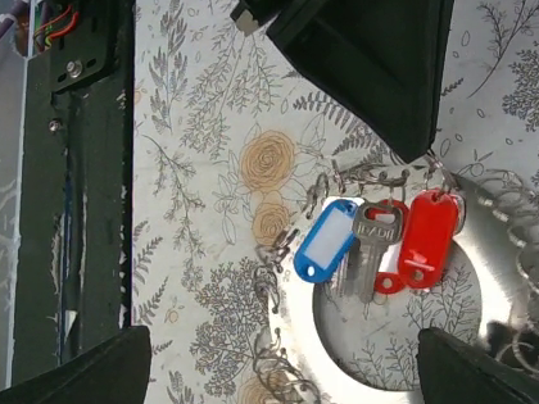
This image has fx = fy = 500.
Operator: Which border of the image, left or right, is farther from the red key @ [433, 210]?
(1) right
(2) left
Robot: (2)
Operator: Would the NumPy slice img[:, :img.shape[1] // 2] include the red key @ [433, 210]?
(1) no
(2) yes
Robot: (1)
